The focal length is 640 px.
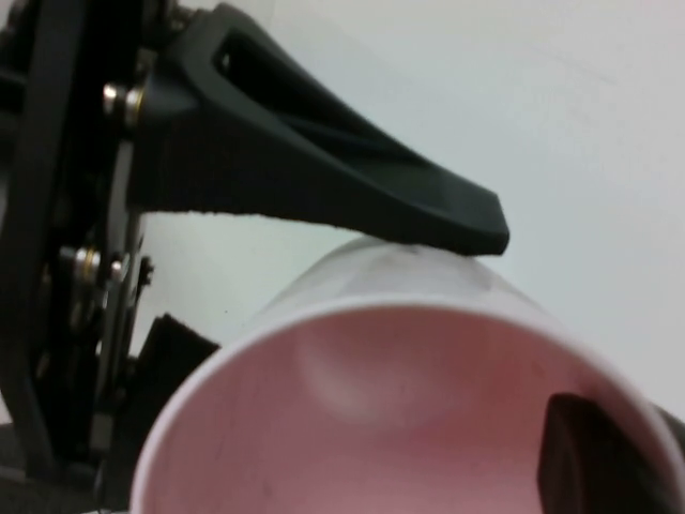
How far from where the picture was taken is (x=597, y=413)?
0.344 ft

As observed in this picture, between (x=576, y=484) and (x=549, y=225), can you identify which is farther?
(x=549, y=225)

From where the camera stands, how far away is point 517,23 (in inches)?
24.11

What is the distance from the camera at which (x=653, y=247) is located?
23.40 inches

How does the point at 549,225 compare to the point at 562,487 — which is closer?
the point at 562,487

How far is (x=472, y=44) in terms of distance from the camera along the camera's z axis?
2.061 feet

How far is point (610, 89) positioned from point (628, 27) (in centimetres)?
5.5

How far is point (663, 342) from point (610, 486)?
58.5cm

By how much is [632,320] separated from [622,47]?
249mm

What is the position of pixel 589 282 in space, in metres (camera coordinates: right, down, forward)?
(0.243, 0.017, 0.620)

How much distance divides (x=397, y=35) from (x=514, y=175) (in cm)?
18.2

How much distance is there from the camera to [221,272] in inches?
27.74

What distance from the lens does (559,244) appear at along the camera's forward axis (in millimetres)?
626

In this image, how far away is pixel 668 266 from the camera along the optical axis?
1.941 ft

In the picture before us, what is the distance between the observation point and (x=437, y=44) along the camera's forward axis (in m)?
0.639

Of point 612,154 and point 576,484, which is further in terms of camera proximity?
point 612,154

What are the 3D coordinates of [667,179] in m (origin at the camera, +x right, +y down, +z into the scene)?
(0.298, -0.076, 0.583)

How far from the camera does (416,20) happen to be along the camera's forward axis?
64.3 centimetres

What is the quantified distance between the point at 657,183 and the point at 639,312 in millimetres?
119

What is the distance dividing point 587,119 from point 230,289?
39.7 centimetres

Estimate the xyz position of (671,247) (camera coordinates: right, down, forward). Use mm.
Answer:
(305, -15, 589)
